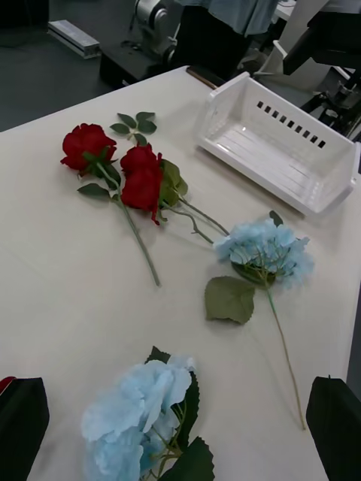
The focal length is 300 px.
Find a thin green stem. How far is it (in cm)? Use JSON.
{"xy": [101, 167], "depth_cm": 51.7}
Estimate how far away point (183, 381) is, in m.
0.33
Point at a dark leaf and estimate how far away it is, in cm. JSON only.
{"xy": [192, 461], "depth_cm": 25.4}
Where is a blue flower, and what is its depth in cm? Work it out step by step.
Position in the image: (280, 251)
Edges: (257, 270), (275, 226)
Size in pixels = sqrt((275 - 257)^2 + (270 - 226)^2) = 48 px
Physical size ≈ 8.1 cm
Distance = focal length * physical size / size in pixels = 300 * 8.1 / 48 = 50.6 cm
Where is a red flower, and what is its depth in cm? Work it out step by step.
Position in the image: (94, 139)
Edges: (68, 166), (104, 132)
Size in pixels = sqrt((104 - 68)^2 + (166 - 132)^2) = 50 px
Physical size ≈ 8.6 cm
Distance = focal length * physical size / size in pixels = 300 * 8.6 / 50 = 51.6 cm
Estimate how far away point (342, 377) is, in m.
0.47
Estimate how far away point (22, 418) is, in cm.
8.6
